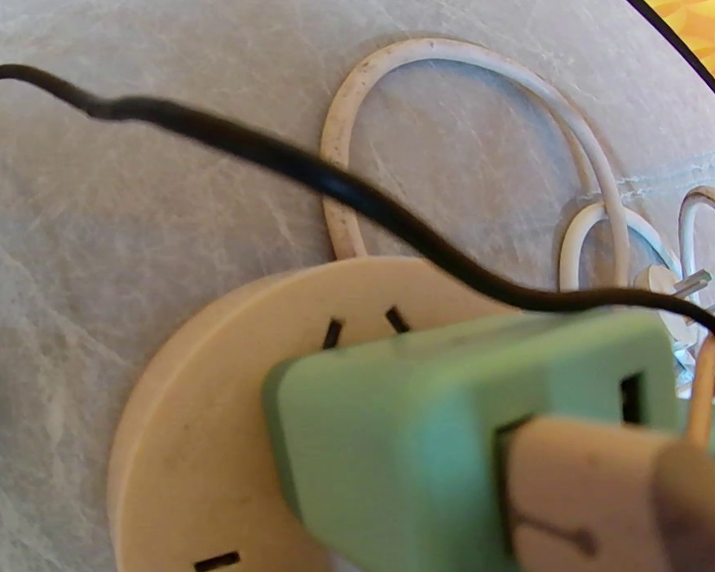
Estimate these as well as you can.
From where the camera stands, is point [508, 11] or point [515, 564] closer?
point [515, 564]
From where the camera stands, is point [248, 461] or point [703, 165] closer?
point [248, 461]
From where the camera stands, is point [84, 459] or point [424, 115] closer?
point [84, 459]
